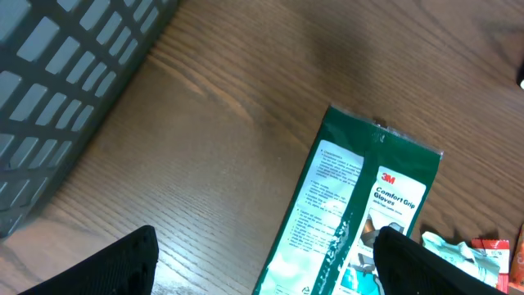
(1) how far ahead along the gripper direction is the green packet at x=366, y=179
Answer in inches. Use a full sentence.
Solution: Measured along the approach axis, the fingertips are short of the green packet at x=366, y=179 by 6.7 inches.
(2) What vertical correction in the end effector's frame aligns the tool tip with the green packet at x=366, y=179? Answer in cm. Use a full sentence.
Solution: The up/down move of the end effector in its own frame that lines it up with the green packet at x=366, y=179 is 8.4 centimeters down.
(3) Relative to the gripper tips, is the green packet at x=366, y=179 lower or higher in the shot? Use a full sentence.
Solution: The green packet at x=366, y=179 is higher in the shot.
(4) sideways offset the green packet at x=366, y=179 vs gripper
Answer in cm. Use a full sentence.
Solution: Measured sideways from the fingers, the position of the green packet at x=366, y=179 is 11.0 centimeters to the right.
